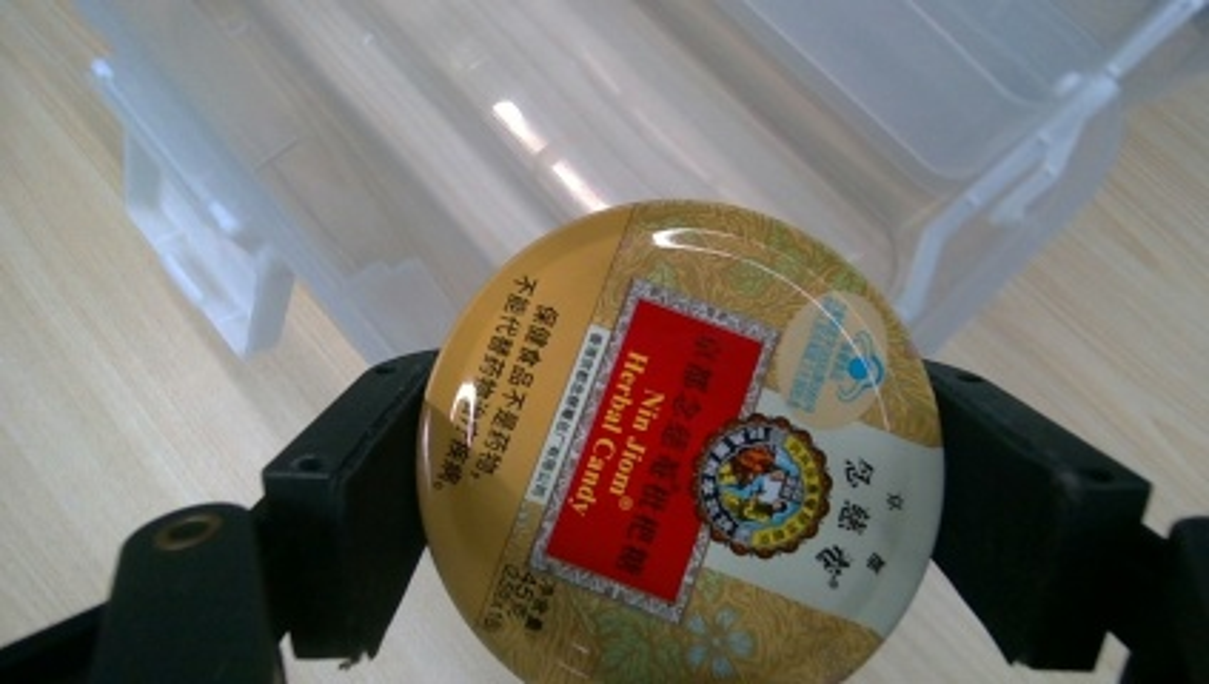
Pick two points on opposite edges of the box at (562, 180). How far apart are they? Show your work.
Actual size ≈ 37.5 cm
Endpoints: (126, 180), (1099, 180)
Size in the image = 1099 - 126 = 973 px
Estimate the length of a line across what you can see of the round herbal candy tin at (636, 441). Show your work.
Actual size ≈ 6.0 cm
Endpoints: (423, 441), (939, 441)
Size in the image = 939 - 423 = 516 px
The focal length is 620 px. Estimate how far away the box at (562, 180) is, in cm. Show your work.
Depth = focal length · actual size / size in the image = 620 · 37.5 / 973 = 23.9 cm
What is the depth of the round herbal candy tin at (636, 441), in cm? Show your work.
Depth = focal length · actual size / size in the image = 620 · 6.0 / 516 = 7.2 cm
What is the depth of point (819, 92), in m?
0.278
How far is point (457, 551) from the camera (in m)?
0.070
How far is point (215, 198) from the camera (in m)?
0.146
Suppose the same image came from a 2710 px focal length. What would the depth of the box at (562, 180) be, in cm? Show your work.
Depth = focal length · actual size / size in the image = 2710 · 37.5 / 973 = 104.4 cm
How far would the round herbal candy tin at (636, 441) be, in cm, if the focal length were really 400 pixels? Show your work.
Depth = focal length · actual size / size in the image = 400 · 6.0 / 516 = 4.7 cm
